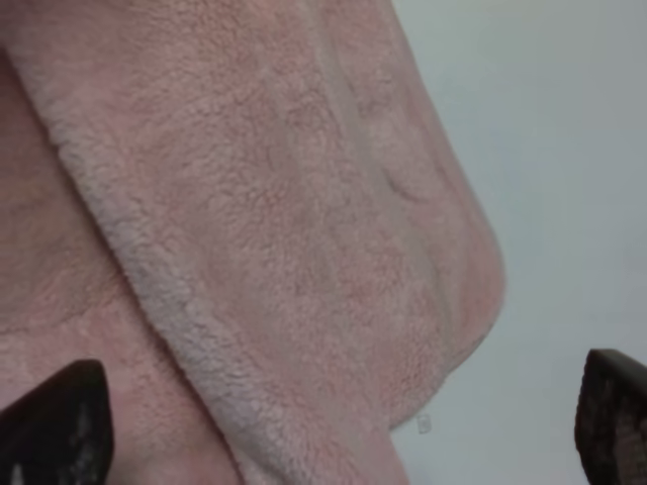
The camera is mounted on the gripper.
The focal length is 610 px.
For the towel seen at (x=254, y=202) versus point (x=583, y=34), closer to the camera is the towel seen at (x=254, y=202).
The camera depth at point (x=373, y=192) is 0.227 m.
Looking through the camera, point (x=57, y=302) is about 0.175 m away.
The z-distance from the camera to point (x=490, y=235) is 0.250 m.
Point (x=4, y=201) appears at a camera distance of 0.171 m.
In this image, the depth of point (x=618, y=222) is roughly 0.269 m.
